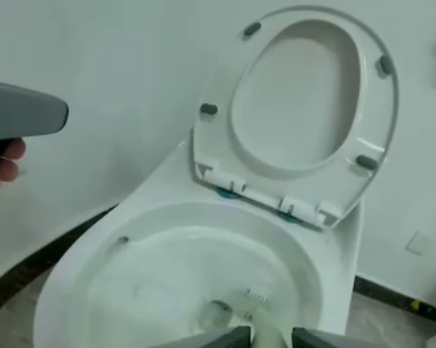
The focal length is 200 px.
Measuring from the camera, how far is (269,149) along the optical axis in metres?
0.37

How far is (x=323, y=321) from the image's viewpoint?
165 mm

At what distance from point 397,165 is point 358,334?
0.63 meters

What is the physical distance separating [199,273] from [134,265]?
111 mm

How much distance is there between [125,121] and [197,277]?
72.6cm

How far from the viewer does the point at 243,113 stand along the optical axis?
1.266 ft

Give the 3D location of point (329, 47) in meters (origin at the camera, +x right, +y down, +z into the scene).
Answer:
(0.188, -0.252, 0.329)

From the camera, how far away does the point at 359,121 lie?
28.4 cm

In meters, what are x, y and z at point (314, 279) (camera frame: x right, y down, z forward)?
(0.137, 0.151, 0.238)

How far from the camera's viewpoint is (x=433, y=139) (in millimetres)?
420

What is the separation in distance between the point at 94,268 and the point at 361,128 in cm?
45.5

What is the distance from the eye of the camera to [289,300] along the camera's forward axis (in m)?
0.26

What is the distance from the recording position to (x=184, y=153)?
0.44 m

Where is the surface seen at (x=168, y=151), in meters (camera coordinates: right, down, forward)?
(-0.217, -0.102, 0.938)

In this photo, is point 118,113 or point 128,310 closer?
point 128,310

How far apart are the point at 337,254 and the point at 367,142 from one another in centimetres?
19.7

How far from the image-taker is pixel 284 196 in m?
0.35

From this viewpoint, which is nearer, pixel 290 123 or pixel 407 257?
pixel 290 123

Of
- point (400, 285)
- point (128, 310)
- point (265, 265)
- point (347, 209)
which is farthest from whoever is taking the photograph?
point (400, 285)

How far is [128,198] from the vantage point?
0.34m

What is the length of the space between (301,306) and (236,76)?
42.4 cm

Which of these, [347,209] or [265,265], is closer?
[347,209]

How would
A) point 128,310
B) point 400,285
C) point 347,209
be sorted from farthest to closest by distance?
point 400,285 → point 347,209 → point 128,310
